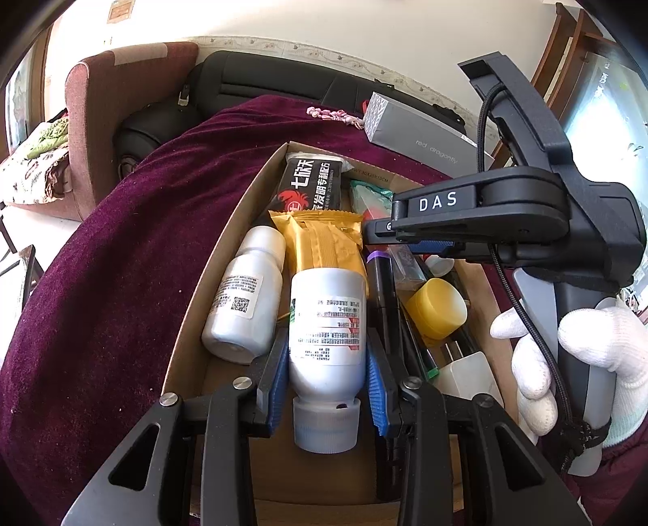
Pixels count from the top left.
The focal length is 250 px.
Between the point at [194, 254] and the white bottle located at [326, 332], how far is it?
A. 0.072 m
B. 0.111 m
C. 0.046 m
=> B
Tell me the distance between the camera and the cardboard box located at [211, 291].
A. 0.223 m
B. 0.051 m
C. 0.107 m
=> C
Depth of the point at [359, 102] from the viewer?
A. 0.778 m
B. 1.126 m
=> B
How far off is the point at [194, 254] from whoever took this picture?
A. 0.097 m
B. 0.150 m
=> B
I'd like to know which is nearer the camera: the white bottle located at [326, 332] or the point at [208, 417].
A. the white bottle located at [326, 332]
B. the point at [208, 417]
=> B
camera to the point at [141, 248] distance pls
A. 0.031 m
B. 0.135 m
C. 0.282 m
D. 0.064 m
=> B
